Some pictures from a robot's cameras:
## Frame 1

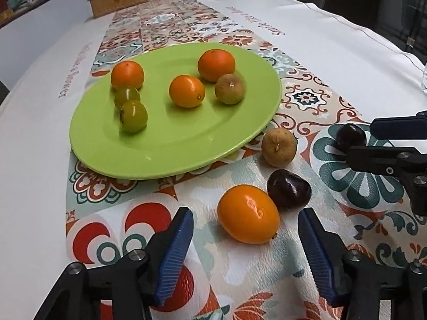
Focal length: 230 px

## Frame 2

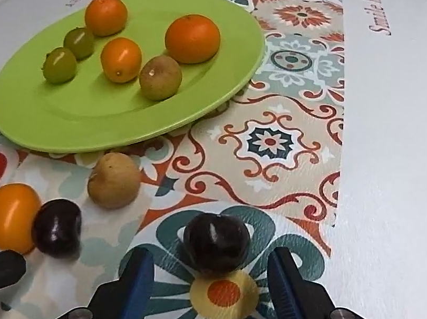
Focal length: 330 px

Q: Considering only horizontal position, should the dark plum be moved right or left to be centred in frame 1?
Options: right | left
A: left
